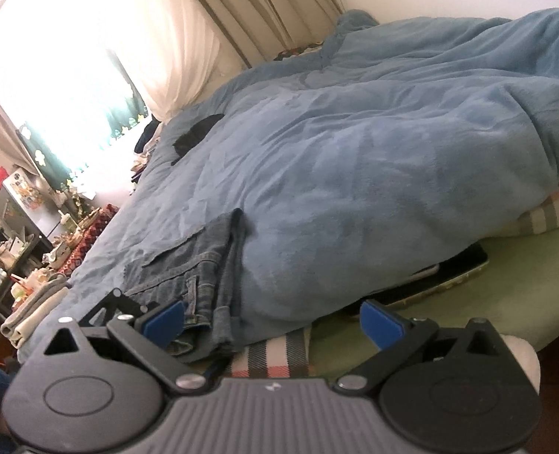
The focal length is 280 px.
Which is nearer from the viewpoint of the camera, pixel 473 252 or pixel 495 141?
pixel 495 141

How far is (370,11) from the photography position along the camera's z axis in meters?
1.132

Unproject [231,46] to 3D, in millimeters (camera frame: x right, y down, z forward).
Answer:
(-337, -1301, 1652)

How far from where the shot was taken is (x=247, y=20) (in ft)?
5.037

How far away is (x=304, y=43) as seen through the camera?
166.2 cm

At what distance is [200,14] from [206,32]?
157mm

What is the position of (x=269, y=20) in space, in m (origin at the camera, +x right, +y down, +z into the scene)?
(-0.061, -1.462, 1.550)

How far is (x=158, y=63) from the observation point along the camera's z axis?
1.712 metres

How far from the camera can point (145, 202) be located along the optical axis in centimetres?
84.8

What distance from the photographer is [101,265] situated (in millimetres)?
599

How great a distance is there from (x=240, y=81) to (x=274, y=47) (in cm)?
44.8

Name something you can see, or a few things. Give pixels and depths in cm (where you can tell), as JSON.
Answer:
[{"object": "green sheet", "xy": [523, 272]}, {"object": "dark tablet", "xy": [431, 280], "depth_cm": 25.4}]

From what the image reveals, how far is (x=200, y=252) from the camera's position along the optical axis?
0.978ft

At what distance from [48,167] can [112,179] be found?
0.870 metres

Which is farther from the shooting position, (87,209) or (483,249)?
(87,209)

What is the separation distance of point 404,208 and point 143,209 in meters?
0.750

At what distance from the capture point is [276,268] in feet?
0.810
